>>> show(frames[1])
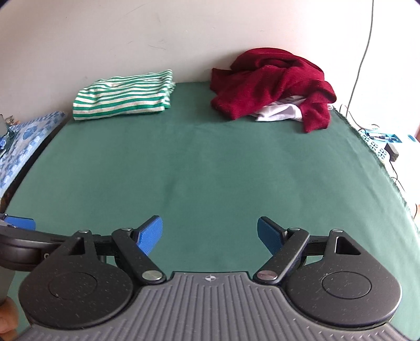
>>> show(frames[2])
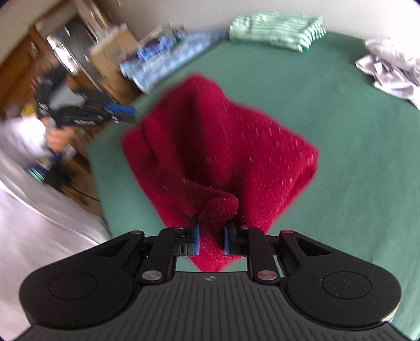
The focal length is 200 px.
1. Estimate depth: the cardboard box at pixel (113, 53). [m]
1.101 meters
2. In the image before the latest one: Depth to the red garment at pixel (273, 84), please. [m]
0.373 meters
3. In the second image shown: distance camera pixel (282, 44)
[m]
0.416 meters
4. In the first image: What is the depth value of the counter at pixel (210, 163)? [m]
0.260 meters
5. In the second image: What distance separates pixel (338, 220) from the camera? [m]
0.183 meters
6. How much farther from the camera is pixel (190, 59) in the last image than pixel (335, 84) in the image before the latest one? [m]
0.146 meters
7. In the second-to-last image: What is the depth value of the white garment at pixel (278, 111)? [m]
0.337 meters
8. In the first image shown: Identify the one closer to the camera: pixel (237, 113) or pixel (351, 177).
pixel (351, 177)
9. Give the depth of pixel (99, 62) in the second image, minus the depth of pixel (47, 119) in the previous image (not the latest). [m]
0.602 meters
